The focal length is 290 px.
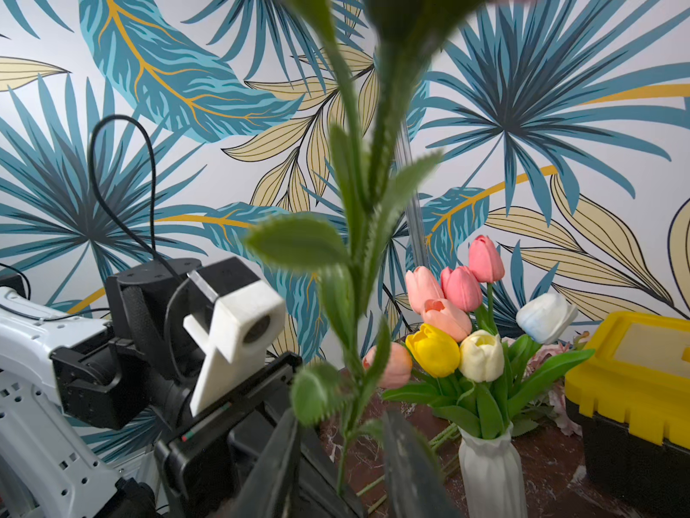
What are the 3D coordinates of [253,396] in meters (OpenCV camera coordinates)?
(-0.058, 0.081, 0.185)

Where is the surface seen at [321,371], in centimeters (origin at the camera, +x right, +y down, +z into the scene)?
(-0.8, 3.3, 9.3)

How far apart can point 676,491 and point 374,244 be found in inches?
19.23

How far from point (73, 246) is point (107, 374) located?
49.0cm

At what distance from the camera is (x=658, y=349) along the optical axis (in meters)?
0.351

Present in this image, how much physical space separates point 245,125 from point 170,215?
252 mm

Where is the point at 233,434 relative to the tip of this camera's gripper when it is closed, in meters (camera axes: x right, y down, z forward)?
(-0.061, 0.041, 0.065)

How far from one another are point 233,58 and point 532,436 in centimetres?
89.5

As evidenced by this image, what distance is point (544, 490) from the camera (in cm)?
40.9

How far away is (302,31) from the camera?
689mm

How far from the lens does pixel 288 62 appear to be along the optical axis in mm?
684

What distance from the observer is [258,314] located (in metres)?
0.148

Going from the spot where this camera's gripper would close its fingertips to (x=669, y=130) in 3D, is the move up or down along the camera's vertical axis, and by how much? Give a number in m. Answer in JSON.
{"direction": "up", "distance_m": 0.209}

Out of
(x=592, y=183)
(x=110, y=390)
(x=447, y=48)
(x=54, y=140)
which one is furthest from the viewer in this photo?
(x=447, y=48)

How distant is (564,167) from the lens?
510 millimetres

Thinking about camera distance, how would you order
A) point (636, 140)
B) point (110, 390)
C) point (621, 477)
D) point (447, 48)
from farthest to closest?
point (447, 48) > point (636, 140) > point (621, 477) > point (110, 390)

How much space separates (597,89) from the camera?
0.444m

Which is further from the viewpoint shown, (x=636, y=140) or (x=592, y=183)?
(x=592, y=183)

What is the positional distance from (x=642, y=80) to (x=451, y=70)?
34.2 cm

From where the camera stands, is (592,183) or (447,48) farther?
(447,48)

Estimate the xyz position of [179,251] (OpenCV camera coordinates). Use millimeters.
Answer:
(-369, -16, 641)

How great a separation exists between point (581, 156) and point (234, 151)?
2.208 feet

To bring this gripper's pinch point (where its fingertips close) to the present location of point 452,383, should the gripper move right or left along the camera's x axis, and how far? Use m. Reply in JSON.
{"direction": "right", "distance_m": 0.094}

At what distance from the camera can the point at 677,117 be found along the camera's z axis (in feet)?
1.256

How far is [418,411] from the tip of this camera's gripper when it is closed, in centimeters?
56.5

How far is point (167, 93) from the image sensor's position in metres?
0.591

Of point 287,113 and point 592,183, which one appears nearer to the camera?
point 592,183
